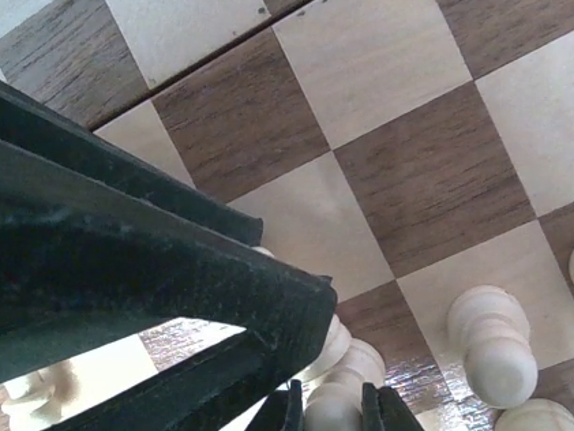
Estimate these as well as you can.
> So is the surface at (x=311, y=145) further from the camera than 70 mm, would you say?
yes
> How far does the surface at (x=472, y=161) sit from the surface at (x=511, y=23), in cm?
It's about 2.6 cm.
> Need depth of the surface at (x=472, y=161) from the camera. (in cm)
10.3 cm or so.
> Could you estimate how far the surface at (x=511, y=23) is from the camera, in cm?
Looks like 9.8 cm.
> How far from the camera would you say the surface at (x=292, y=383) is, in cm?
The depth is 8.9 cm.
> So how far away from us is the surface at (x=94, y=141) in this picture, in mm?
Approximately 87 mm.
